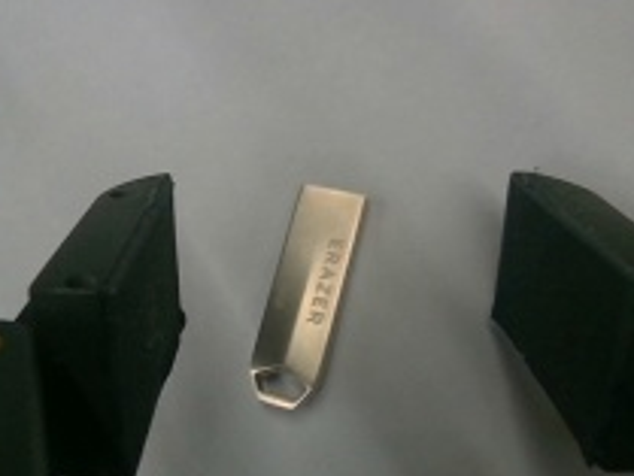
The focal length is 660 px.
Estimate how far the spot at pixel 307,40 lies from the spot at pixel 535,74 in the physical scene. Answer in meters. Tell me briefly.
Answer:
Around 0.044 m, point to point.
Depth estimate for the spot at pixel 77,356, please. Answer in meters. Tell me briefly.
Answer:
Depth: 0.070 m.
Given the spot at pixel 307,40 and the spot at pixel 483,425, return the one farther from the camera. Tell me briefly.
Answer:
The spot at pixel 307,40, by depth.
